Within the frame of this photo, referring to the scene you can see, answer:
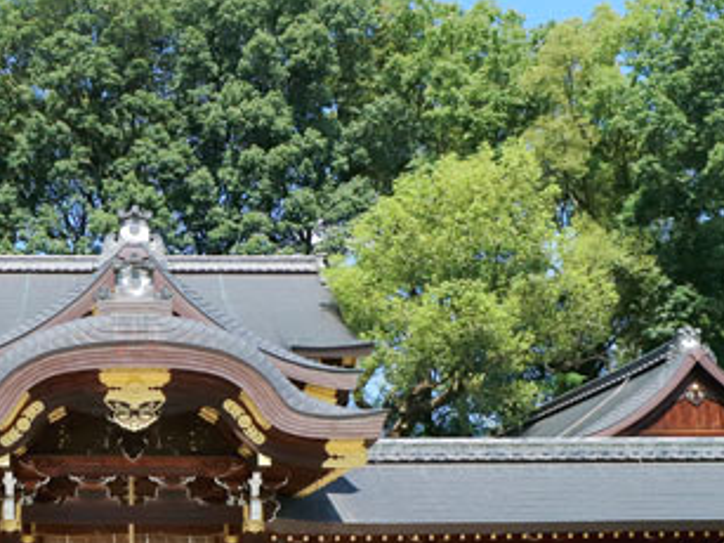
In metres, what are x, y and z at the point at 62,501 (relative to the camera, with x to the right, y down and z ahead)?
(-3.69, 2.86, 11.28)

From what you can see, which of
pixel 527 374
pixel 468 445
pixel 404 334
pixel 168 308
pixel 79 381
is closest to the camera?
pixel 79 381

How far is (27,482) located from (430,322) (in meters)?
13.4

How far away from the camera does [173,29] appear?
3280 cm

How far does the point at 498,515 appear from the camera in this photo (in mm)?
14012

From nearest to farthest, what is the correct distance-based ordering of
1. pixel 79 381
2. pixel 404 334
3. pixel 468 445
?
pixel 79 381 → pixel 468 445 → pixel 404 334

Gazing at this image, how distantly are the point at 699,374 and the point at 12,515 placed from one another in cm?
1512

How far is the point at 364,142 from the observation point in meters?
32.6

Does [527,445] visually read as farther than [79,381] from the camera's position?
Yes

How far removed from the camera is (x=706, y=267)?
1147 inches

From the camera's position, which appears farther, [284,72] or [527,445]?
[284,72]

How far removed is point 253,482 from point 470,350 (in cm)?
1277

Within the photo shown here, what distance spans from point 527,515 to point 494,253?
11.6 meters

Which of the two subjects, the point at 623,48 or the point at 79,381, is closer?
the point at 79,381

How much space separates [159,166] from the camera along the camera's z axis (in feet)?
99.1

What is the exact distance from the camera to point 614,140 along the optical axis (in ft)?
106

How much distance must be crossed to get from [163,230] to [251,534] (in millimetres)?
19194

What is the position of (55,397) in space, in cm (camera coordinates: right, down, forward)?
(-347, 142, 1042)

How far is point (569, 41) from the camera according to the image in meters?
34.2

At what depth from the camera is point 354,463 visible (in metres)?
11.5

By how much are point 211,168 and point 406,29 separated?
31.3ft

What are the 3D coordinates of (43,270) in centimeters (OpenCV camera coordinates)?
(-710, -7, 2061)

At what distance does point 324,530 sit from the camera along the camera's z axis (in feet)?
43.4
